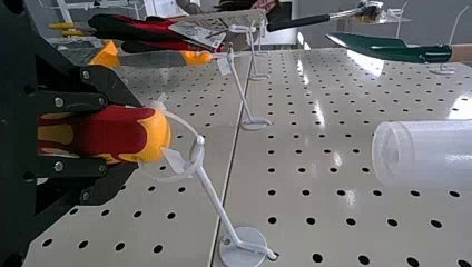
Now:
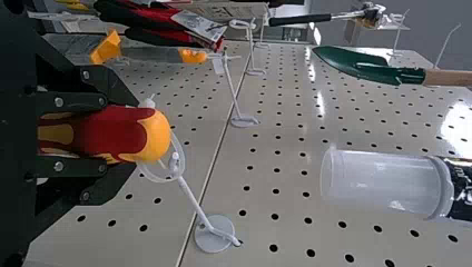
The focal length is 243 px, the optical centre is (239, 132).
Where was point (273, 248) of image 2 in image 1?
[317, 258]
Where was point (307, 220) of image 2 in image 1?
[350, 222]
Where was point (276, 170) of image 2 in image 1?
[301, 170]
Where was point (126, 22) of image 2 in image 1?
[122, 37]
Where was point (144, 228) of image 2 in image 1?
[158, 249]
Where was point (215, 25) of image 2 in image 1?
[213, 32]
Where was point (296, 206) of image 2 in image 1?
[333, 207]
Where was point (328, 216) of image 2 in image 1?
[374, 215]
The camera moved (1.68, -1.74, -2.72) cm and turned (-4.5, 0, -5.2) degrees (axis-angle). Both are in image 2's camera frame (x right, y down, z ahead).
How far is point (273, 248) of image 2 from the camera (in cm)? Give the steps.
Match in image 1: (317, 258)
Lens distortion: small
Without the rotation = (317, 258) rotated by (4.5, 0, 5.2) degrees = (304, 241)
Parallax in x = 304 - 273 = 31 px
Pixels from centre = 304 - 239 = 65 px
Depth = (focal length · move right - pixels from centre · move ahead) / parallax = (243 · 1.68 - 65 · (-2.72)) / 31 = (408.24 - (-176.8)) / 31 = 585.04 / 31 = 18.9 cm
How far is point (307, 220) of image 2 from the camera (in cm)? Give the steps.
Match in image 1: (350, 222)
Lens distortion: small
Without the rotation = (350, 222) rotated by (4.5, 0, 5.2) degrees = (339, 210)
Parallax in x = 339 - 307 = 32 px
Pixels from centre = 339 - 239 = 100 px
Depth = (focal length · move right - pixels from centre · move ahead) / parallax = (243 · 1.68 - 100 · (-2.72)) / 32 = (408.24 - (-272)) / 32 = 680.24 / 32 = 21.3 cm
